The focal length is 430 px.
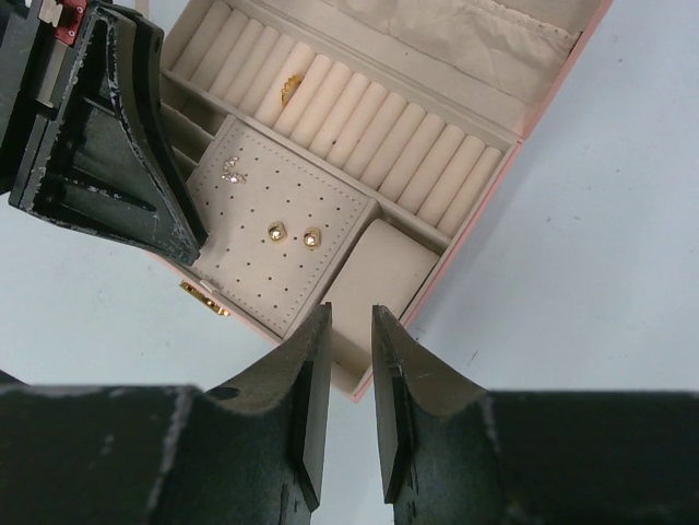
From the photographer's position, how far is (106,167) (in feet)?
0.68

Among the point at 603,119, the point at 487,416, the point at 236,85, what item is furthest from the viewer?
the point at 603,119

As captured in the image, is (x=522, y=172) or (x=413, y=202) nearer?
(x=413, y=202)

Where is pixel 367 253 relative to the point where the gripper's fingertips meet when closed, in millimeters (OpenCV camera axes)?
(8, -24, 89)

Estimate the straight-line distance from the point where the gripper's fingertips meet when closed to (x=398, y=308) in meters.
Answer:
0.09

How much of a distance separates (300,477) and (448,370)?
0.04 m

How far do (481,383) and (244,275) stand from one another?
17.6 centimetres

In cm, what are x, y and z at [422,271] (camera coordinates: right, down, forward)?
(3.6, 0.3, 23.2)

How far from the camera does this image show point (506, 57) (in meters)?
0.21

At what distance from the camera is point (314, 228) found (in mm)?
250

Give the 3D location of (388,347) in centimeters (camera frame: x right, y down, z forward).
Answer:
(0.8, 1.9, 10.3)

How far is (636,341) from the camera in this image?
28.0cm

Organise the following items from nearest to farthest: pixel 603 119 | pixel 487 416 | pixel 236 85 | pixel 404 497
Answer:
pixel 487 416 < pixel 404 497 < pixel 236 85 < pixel 603 119

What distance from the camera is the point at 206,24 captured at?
0.906 feet

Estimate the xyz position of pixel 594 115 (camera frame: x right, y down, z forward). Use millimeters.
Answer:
(169, -106, 297)

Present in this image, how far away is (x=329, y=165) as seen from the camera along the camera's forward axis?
0.25 meters

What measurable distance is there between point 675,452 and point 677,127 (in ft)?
1.11

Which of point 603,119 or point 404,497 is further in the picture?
point 603,119

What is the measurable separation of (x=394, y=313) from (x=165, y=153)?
0.15m

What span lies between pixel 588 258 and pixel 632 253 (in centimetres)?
2.9

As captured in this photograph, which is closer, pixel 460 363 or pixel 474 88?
pixel 474 88

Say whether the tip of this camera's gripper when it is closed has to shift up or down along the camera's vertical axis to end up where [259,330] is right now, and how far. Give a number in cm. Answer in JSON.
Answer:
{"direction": "down", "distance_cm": 2.0}

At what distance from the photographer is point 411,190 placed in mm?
250

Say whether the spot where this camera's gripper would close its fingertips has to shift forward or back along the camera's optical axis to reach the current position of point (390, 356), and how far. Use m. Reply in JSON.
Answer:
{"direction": "back", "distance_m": 0.052}

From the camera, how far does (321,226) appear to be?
0.819 ft

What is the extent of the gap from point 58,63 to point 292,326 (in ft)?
0.54

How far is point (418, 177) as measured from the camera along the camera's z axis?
250 millimetres
